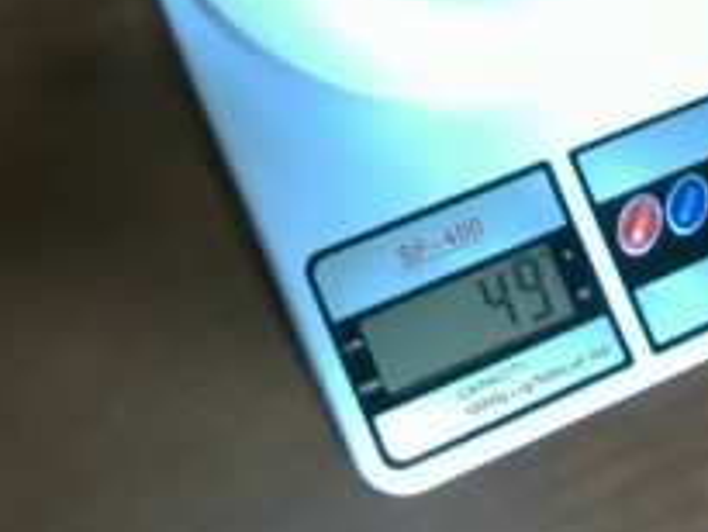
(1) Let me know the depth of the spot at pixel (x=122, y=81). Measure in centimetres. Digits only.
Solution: 29.7
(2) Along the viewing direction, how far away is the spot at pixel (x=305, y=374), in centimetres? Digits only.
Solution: 28.4
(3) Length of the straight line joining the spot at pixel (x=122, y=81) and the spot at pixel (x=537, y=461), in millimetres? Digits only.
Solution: 146
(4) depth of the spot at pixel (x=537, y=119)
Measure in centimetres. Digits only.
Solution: 28.1
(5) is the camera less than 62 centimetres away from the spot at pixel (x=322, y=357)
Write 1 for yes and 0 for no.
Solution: 1
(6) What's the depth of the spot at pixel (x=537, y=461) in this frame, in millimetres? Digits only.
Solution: 285
